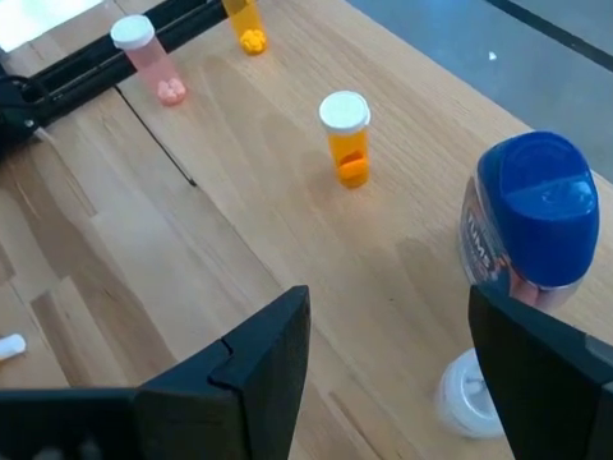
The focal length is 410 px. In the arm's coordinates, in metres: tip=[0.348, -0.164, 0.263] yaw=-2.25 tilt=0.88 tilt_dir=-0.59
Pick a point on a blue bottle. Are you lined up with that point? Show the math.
Blue bottle: pixel (529, 229)
Where the gripper would land if lowered straight down: (402, 381)
Error right in the picture ≈ 0.050 m
Error up in the picture ≈ 0.039 m
Picture right, in the arm's axes = (cos(yaw), sin(yaw)) = (cos(-2.25), sin(-2.25)) = (-0.628, -0.778)
Picture up, in the arm's axes = (-sin(yaw), cos(yaw)) = (0.778, -0.628)
Move = error right × picture right + error up × picture up = 0.050 × (-0.628, -0.778) + 0.039 × (0.778, -0.628) = (-0.001, -0.063) m
Target = tip + move = (0.348, -0.164) + (-0.001, -0.063) = (0.347, -0.227) m
Length of the move = √((-0.001)² + (-0.063)²) = 0.063 m
Lined up (within 0.02 m)? 0.063 ≥ 0.02, so no
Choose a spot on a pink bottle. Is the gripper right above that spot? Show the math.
Pink bottle: pixel (132, 31)
Where the gripper would land if lowered straight down: (402, 381)
Error right in the picture ≈ -0.164 m
Error up in the picture ≈ 0.208 m
Picture right, in the arm's axes = (cos(yaw), sin(yaw)) = (cos(-2.25), sin(-2.25)) = (-0.628, -0.778)
Picture up, in the arm's axes = (-sin(yaw), cos(yaw)) = (0.778, -0.628)
Move = error right × picture right + error up × picture up = -0.164 × (-0.628, -0.778) + 0.208 × (0.778, -0.628) = (0.265, -0.003) m
Target = tip + move = (0.348, -0.164) + (0.265, -0.003) = (0.613, -0.167) m
Length of the move = √(0.265² + (-0.003)²) = 0.265 m
Lined up (within 0.02 m)? 0.265 ≥ 0.02, so no
